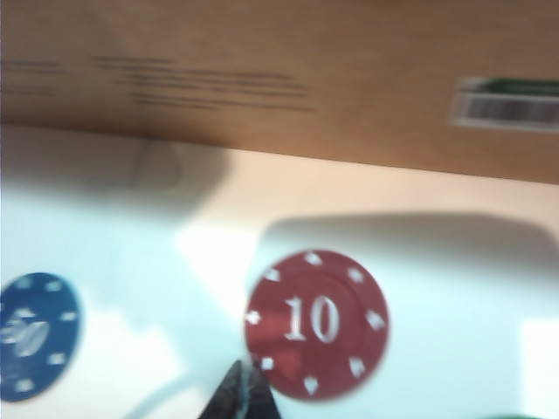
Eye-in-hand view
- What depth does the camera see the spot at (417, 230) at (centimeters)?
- 11 centimeters
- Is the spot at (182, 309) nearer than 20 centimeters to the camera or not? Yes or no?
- yes
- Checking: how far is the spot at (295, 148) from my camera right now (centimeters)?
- 12 centimeters
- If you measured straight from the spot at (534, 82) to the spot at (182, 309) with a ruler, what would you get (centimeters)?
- 10 centimeters
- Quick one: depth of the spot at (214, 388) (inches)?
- 4 inches
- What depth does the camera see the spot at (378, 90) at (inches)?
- 3 inches
